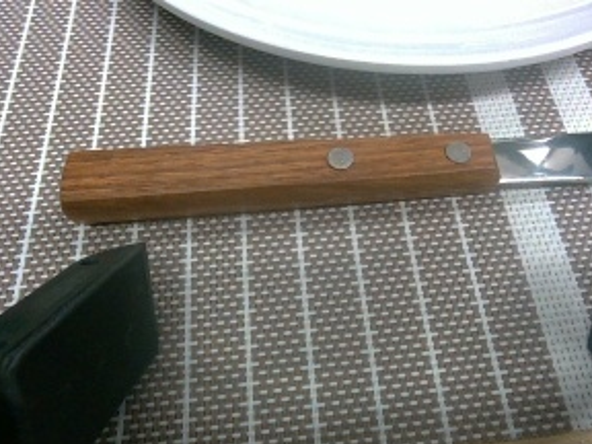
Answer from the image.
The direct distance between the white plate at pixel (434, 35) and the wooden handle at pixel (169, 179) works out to 2.8 inches.
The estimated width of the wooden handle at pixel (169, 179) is 0.6 inches.
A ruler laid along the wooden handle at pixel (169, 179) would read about 3.8 inches.
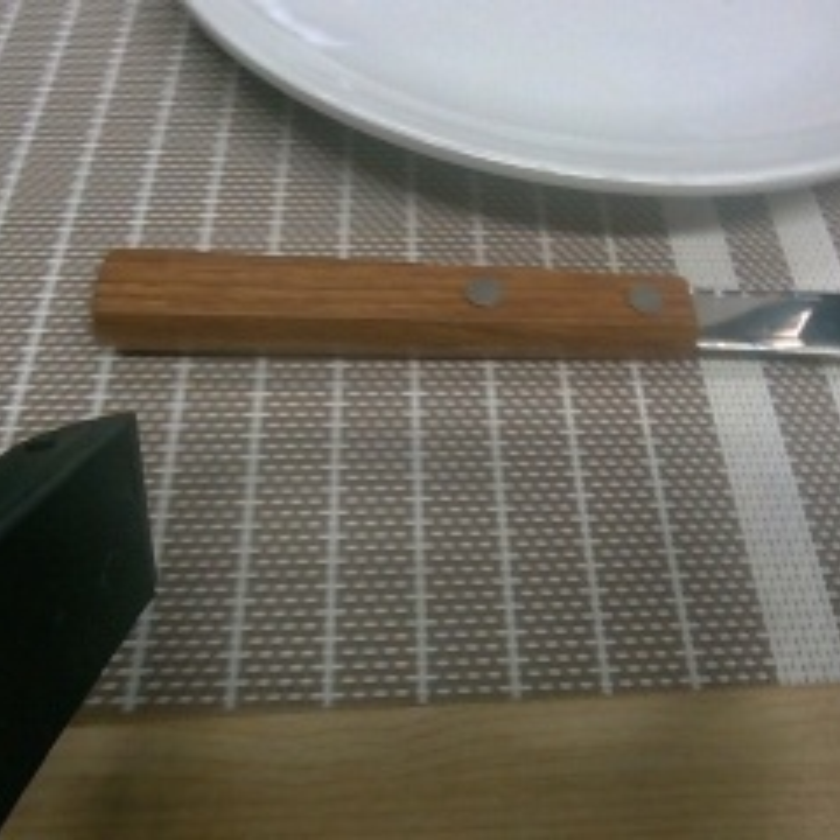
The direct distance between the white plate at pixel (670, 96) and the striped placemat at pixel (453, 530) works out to 4.4 inches.
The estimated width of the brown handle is 0.6 inches.
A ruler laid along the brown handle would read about 3.8 inches.
